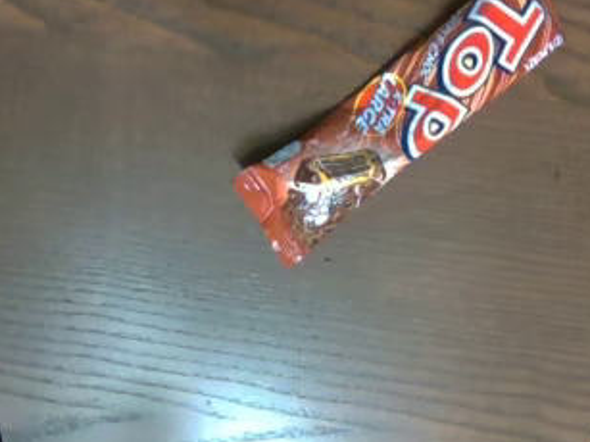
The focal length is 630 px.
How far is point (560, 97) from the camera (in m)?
0.313
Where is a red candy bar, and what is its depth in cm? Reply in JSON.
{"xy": [321, 175], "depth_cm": 28.2}
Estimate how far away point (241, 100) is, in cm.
29.8
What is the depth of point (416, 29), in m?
0.301
